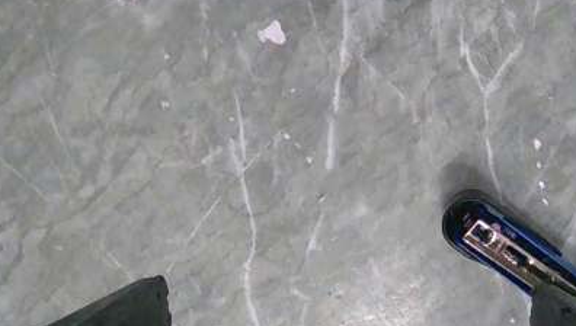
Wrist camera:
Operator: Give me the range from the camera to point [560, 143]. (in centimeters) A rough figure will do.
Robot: About 29 centimetres
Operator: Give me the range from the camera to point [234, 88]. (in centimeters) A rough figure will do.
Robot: About 31 centimetres
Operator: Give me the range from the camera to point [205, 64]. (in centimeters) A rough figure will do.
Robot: About 31 centimetres
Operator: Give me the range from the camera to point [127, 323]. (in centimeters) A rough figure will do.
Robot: About 13 centimetres
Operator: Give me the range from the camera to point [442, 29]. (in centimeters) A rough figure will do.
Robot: About 29 centimetres
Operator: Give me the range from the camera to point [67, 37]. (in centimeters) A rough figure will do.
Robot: About 32 centimetres
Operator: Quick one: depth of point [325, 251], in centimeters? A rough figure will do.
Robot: About 32 centimetres
